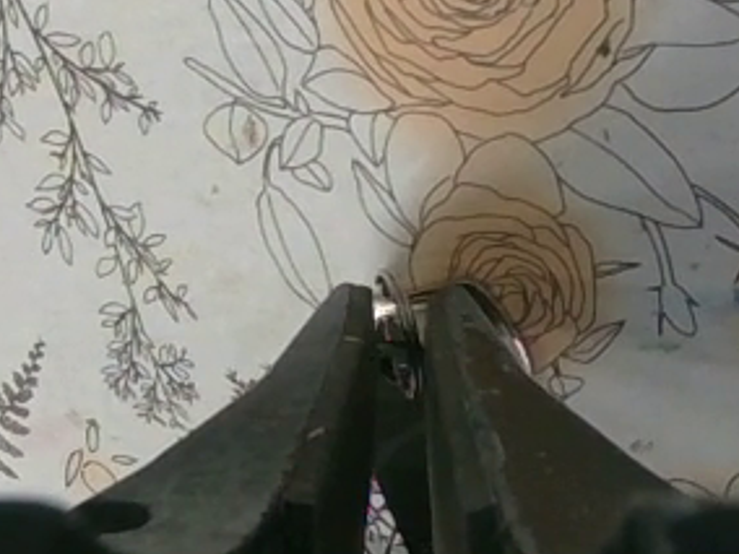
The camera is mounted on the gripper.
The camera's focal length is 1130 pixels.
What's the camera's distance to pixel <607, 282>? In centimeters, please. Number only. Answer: 14.5
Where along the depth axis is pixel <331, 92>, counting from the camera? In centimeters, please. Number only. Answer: 14.6
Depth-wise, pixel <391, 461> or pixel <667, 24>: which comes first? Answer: pixel <667, 24>
